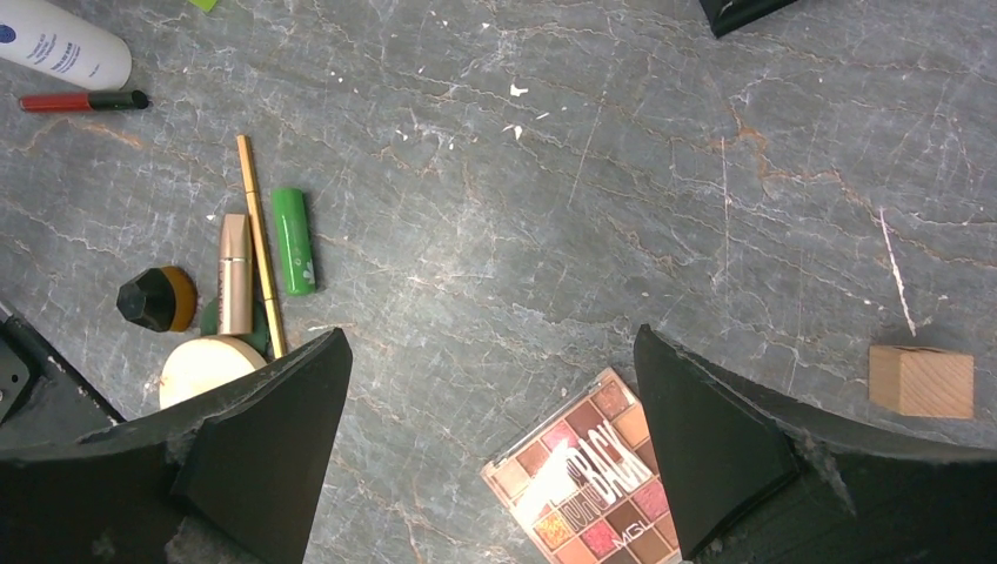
How far is the wooden cube from where the fingertips are in m? Leave out the unit. -> 0.222
How far is the white bottle from where the fingertips are in m? Leave out the unit. -> 0.362
How far is the eyeshadow palette from where the fingertips are in m? Leave out the unit. -> 0.179
